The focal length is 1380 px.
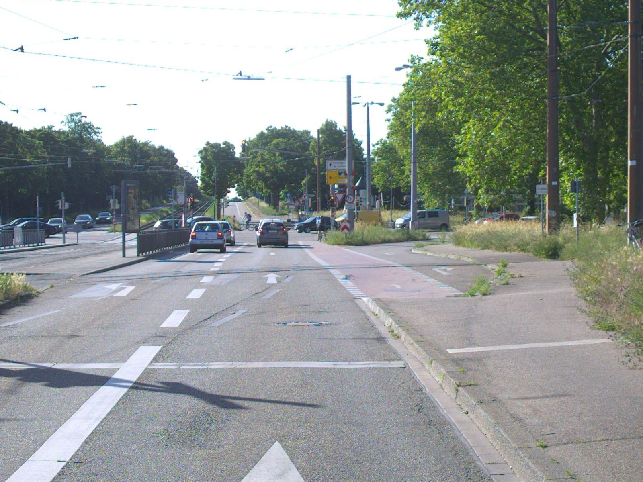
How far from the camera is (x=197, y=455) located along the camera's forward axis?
8.64 meters

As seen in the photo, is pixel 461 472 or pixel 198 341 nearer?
pixel 461 472

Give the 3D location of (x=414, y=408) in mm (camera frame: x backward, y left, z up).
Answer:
(-10874, -731, -1315)

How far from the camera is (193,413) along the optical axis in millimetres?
10474

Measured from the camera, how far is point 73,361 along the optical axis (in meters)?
14.3

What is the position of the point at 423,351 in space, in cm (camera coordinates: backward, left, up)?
(-1516, -112, -120)

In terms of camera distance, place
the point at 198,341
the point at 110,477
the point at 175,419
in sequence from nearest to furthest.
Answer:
1. the point at 110,477
2. the point at 175,419
3. the point at 198,341

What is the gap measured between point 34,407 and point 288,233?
65.2m

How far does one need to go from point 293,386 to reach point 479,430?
9.20 ft

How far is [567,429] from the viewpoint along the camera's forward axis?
348 inches

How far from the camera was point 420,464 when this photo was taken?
8470mm

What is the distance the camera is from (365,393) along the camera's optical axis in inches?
461

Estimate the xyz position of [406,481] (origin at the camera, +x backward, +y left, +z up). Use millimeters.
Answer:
(-7858, -481, -1363)

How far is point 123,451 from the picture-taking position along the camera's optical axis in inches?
347

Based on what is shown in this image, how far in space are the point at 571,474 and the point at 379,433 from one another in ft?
7.70

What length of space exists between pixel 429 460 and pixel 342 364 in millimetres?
5300

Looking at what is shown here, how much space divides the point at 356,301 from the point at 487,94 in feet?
105

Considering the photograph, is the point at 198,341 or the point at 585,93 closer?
the point at 198,341

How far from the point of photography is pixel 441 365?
43.8 feet

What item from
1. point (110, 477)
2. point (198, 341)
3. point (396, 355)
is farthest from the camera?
point (198, 341)

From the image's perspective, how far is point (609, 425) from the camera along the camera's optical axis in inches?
354

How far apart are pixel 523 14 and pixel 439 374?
153 feet

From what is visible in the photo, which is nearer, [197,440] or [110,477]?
[110,477]
